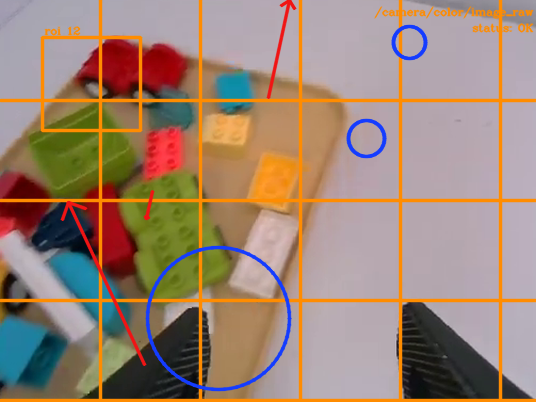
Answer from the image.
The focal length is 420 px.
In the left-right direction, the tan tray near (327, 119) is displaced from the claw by 2.2 cm to the right.
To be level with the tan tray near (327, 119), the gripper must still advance 30.1 cm.
